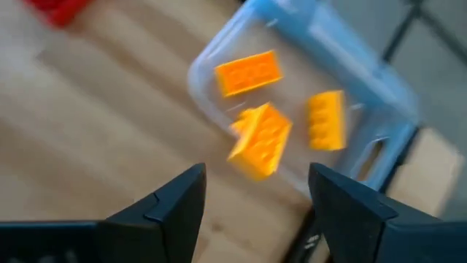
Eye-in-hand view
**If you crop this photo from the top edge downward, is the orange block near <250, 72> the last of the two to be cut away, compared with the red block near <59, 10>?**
Yes

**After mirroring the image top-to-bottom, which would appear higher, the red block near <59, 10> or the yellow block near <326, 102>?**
The yellow block

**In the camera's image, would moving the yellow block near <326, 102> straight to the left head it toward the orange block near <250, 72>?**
Yes

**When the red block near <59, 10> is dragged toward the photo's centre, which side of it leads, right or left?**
Right

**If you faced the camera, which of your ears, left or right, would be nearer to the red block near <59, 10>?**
Right

